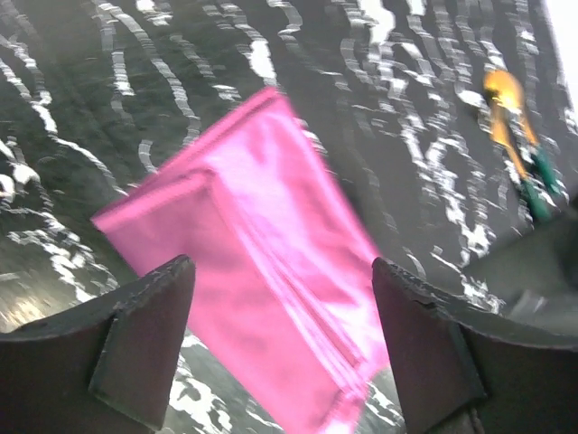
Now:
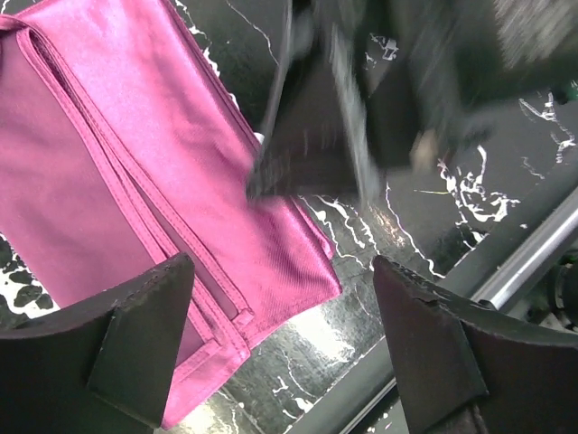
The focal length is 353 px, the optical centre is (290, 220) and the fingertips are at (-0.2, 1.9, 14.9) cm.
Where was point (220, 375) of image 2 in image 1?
[354, 412]
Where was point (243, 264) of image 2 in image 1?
[359, 328]
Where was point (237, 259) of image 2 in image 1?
[355, 325]
